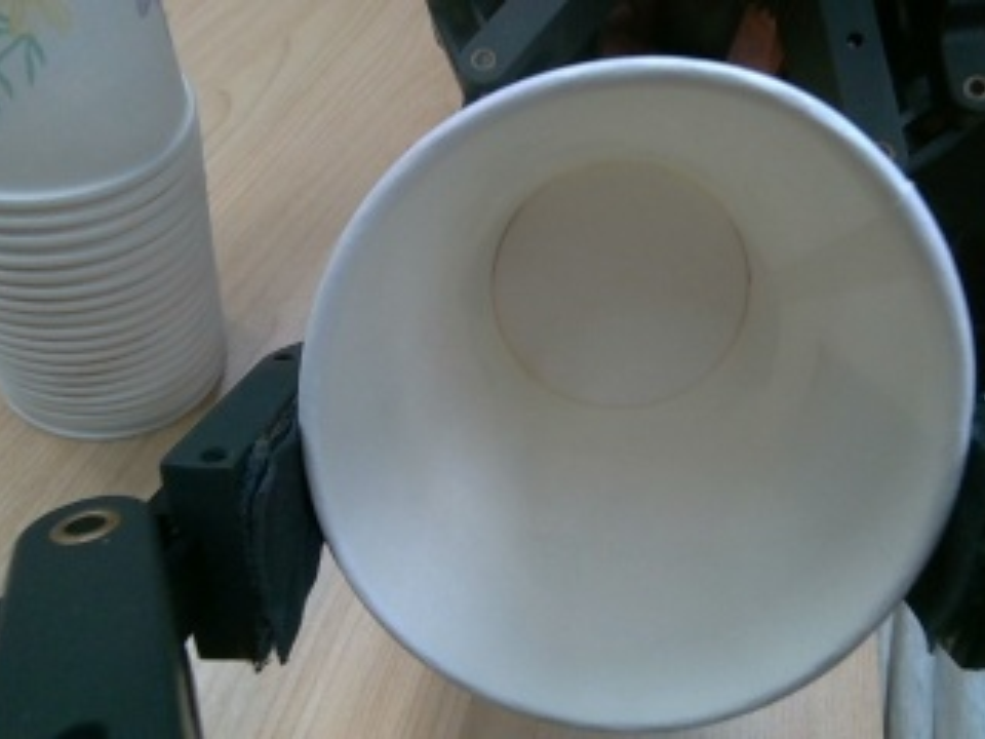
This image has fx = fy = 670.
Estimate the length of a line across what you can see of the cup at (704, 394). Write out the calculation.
Real size ≈ 7.6 cm
Endpoints: (300, 394), (971, 394)
Size in pixels = 971 - 300 = 671 px
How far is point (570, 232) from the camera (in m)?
0.135
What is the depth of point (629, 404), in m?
0.152
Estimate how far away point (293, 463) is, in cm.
8.0
